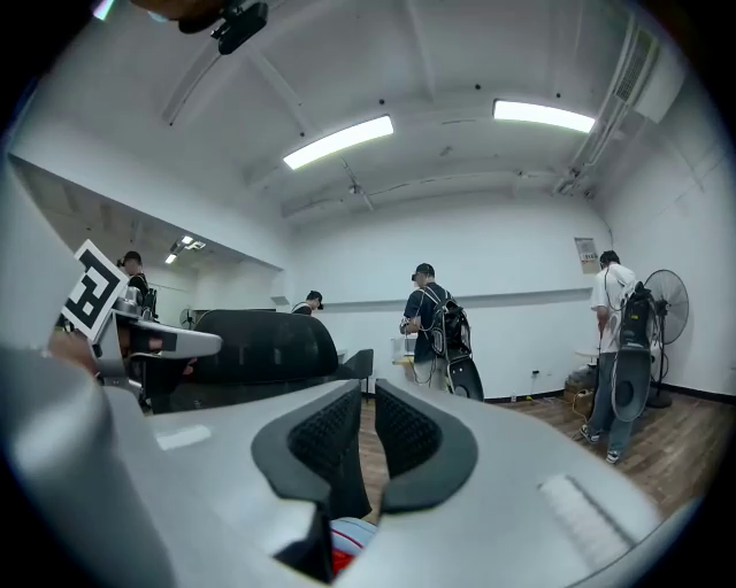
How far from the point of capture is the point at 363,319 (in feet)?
9.120

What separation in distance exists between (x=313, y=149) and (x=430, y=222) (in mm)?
1930

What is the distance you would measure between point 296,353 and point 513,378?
2.812 meters

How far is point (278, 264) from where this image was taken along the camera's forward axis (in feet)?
10.053

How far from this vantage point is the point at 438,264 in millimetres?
2423

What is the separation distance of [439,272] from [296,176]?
273.2 centimetres

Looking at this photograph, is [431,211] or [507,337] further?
[431,211]

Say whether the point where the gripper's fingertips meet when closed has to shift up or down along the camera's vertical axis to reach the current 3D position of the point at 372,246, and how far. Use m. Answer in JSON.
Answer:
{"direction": "up", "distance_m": 0.845}

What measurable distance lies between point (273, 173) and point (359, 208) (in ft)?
5.114

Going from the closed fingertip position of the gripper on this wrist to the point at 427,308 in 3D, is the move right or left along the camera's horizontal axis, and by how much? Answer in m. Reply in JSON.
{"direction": "right", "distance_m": 0.484}

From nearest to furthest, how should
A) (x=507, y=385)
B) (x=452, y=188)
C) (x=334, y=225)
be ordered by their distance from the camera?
(x=507, y=385) → (x=452, y=188) → (x=334, y=225)

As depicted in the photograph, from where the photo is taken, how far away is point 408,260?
102.16 inches

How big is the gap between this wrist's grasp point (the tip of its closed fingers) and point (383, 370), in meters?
2.696

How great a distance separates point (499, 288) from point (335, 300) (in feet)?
8.377

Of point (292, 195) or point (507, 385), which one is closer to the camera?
point (507, 385)

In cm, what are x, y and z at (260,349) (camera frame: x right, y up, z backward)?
(-26.1, -13.7, -37.3)

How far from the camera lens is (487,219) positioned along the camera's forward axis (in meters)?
2.220

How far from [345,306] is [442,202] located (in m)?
2.357

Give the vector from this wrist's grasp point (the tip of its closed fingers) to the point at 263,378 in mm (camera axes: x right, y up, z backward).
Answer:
(-245, -153, -253)

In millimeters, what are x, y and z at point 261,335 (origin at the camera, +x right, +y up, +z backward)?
(-263, -105, -385)

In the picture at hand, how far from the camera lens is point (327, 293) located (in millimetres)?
3041

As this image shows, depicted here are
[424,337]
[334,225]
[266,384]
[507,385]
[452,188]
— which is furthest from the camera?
[334,225]

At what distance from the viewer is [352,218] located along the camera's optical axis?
3063mm

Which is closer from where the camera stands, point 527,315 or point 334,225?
point 527,315

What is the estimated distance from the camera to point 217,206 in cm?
190.2

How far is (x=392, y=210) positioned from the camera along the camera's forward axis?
2800 mm

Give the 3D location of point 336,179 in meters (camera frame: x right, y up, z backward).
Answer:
(-0.518, 1.876, -2.535)
